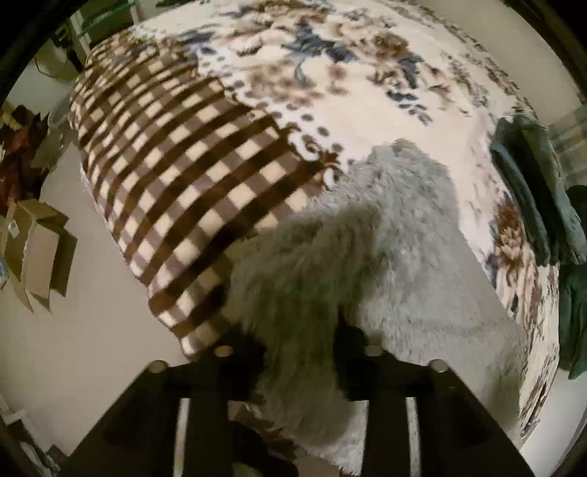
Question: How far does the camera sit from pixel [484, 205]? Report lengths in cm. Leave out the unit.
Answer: 22.7

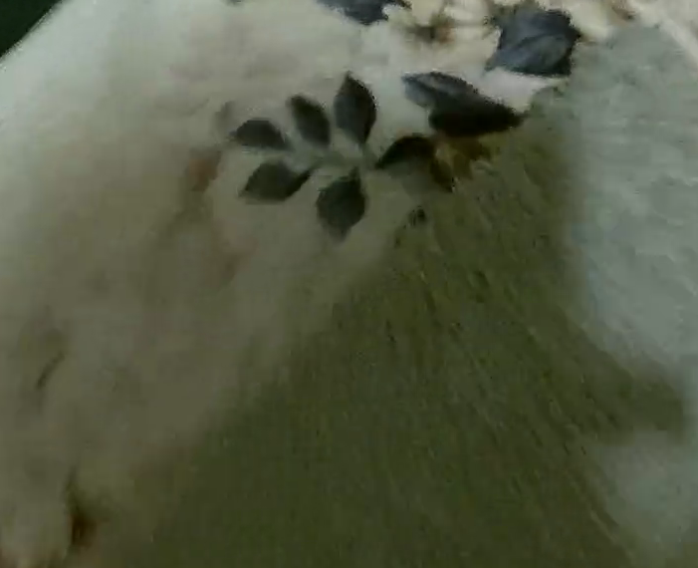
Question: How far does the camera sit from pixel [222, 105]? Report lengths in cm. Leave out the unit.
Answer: 18.9

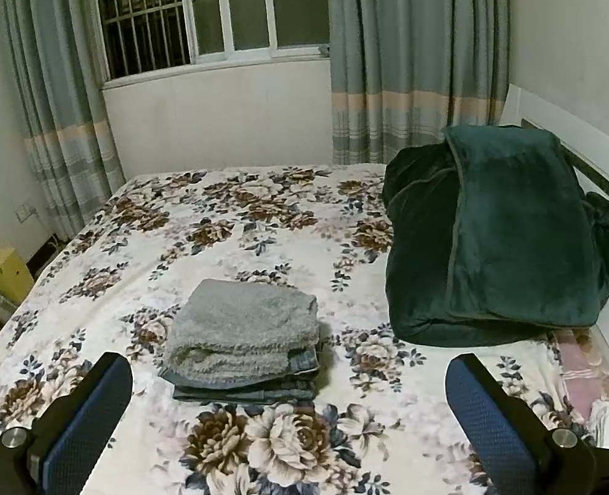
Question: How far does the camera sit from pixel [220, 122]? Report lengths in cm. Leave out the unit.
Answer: 190.8

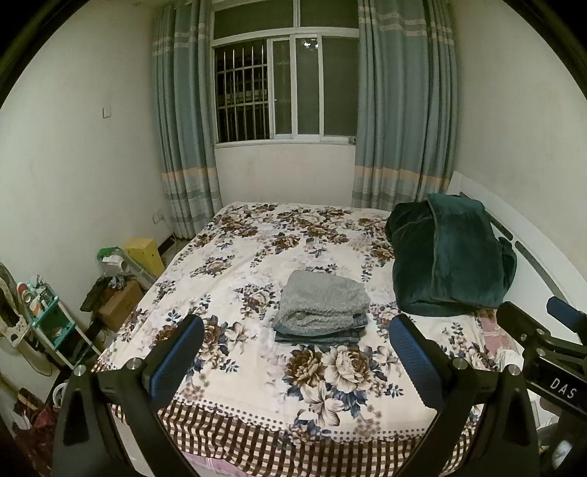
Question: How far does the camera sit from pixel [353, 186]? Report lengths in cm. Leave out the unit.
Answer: 188.2

